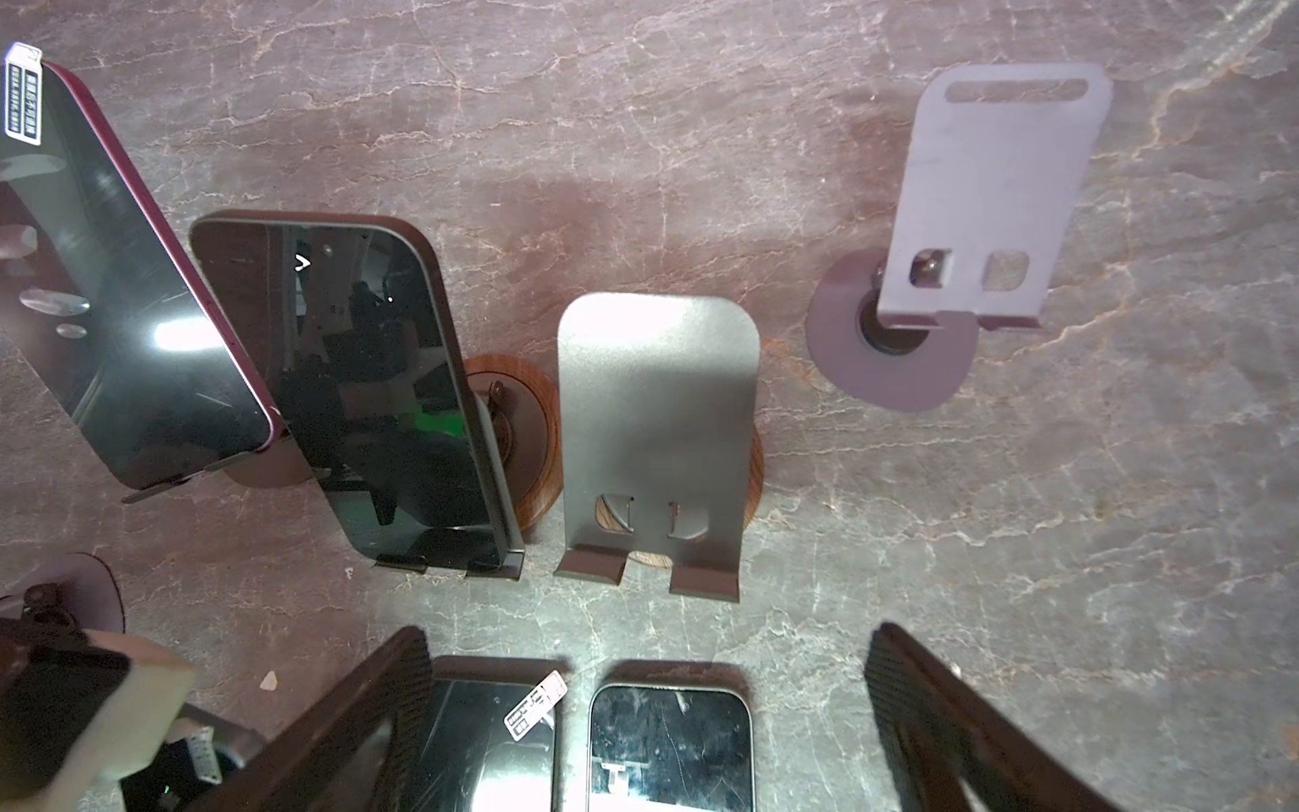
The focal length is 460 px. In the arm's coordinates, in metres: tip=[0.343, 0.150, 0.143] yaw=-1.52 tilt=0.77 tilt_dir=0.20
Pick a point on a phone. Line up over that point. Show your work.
Phone: at (327, 285)
Going straight down, the gripper lands at: (675, 591)
Offset right in the picture ~ -0.092 m
Offset up in the picture ~ 0.088 m
Picture right, in the arm's axes = (cos(yaw), sin(yaw)) = (cos(-1.52), sin(-1.52)) = (0.051, -0.999)
Picture up, in the arm's axes = (-sin(yaw), cos(yaw)) = (0.999, 0.051)
Move = offset right * picture right + offset up * picture up = -0.092 * (0.051, -0.999) + 0.088 * (0.999, 0.051) = (0.083, 0.096) m
New position = tip + move = (0.343, 0.150) + (0.083, 0.096) = (0.426, 0.246) m
Distance to move = sqrt(0.083**2 + 0.096**2) = 0.127 m
Lined up to begin with (within 0.02 m)? 0.127 >= 0.02, so no
